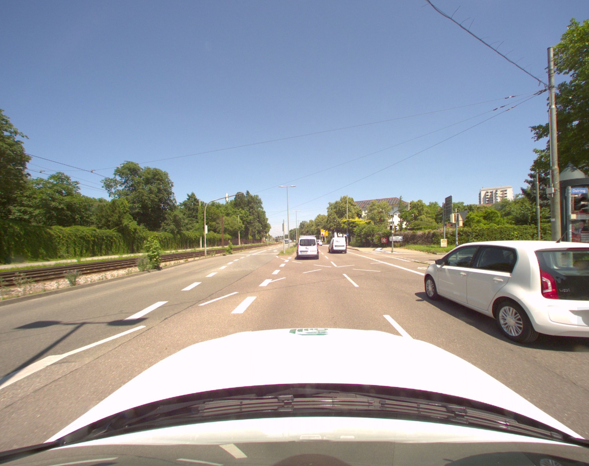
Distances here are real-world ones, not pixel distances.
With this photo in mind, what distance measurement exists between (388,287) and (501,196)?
47946mm

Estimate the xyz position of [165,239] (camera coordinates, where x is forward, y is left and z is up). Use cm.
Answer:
(3890, 2042, -103)

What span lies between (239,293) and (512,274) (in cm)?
618

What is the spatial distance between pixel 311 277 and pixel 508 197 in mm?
49821

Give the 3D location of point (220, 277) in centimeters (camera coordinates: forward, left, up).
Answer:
(1034, 315, -190)

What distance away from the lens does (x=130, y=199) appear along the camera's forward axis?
3901cm

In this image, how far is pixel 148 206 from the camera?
1587 inches

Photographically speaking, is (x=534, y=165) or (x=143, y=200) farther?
(x=143, y=200)

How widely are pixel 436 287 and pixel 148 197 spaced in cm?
4233

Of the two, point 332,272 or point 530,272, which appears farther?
point 332,272

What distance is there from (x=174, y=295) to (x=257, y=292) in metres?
2.36

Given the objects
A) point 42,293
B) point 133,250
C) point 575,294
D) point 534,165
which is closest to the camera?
point 575,294

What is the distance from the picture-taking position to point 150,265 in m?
13.5

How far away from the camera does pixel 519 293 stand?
3.20 metres

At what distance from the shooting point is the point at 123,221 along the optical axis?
99.0ft

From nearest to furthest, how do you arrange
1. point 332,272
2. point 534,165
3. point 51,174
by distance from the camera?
point 332,272 < point 534,165 < point 51,174

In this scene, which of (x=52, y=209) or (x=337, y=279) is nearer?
(x=337, y=279)

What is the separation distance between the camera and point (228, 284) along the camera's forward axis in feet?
28.2

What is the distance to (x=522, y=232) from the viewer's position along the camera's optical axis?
1021 inches

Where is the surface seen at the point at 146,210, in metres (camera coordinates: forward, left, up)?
(40.88, 24.34, 3.62)

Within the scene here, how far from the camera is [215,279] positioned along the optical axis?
10.0 metres

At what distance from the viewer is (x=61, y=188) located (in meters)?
26.7

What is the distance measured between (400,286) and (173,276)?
974cm
